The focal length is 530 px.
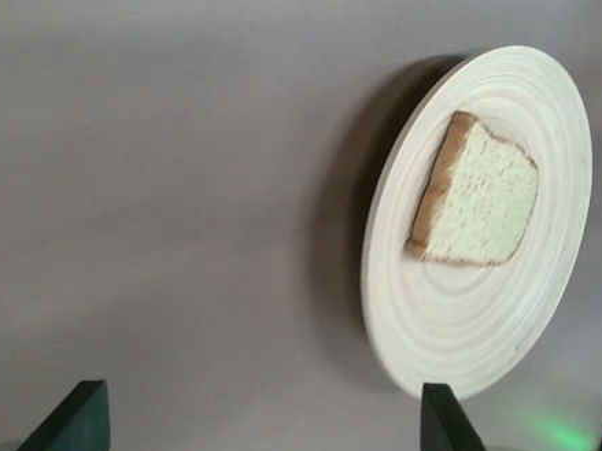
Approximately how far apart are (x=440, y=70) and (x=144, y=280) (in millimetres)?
279

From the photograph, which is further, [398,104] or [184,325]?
[398,104]

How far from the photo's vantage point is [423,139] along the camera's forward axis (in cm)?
38.1

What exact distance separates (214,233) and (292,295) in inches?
3.28

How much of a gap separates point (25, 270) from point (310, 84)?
202 millimetres

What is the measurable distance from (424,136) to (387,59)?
0.205 feet

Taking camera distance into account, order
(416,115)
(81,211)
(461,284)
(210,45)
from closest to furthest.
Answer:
(81,211) < (210,45) < (416,115) < (461,284)

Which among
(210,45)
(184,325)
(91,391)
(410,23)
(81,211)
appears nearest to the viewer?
(91,391)

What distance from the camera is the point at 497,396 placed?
1.978ft

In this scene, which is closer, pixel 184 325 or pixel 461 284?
pixel 184 325

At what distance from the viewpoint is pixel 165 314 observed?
1.056 feet

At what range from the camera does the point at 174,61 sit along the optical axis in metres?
0.29

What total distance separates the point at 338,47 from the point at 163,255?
0.584 ft

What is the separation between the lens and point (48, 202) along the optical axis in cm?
26.7

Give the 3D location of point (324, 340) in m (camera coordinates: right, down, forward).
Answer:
(0.018, 0.089, 0.413)

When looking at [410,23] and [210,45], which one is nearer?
[210,45]

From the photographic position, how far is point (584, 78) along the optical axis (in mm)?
560

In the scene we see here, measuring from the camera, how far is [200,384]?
35.1 centimetres

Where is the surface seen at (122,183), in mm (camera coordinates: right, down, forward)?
(-97, -23, 287)

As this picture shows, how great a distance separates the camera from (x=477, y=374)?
19.44 inches

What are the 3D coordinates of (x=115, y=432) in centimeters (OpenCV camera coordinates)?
(-11.2, 12.5, 32.1)

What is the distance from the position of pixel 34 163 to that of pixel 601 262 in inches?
26.81

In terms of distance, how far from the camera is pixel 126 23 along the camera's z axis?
26.9 cm
